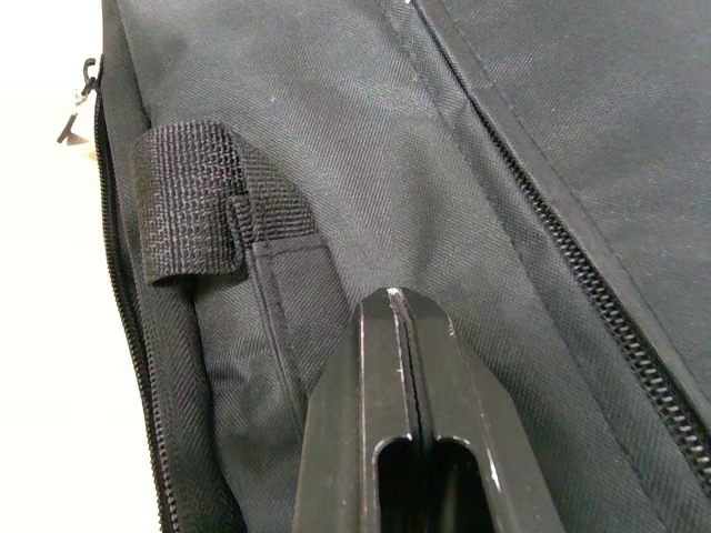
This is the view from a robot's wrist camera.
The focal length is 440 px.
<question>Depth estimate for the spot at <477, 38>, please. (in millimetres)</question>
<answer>It's roughly 123 mm from the lens.</answer>
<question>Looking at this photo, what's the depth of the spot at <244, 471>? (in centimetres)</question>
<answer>Close to 9 cm.</answer>
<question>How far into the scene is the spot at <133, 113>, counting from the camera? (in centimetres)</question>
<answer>The camera is 14 cm from the spot at <133, 113>.</answer>
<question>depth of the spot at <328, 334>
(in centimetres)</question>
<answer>Somewhere near 10 cm.</answer>
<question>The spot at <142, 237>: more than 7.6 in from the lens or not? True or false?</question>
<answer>False.</answer>
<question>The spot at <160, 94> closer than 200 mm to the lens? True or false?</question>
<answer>True.</answer>
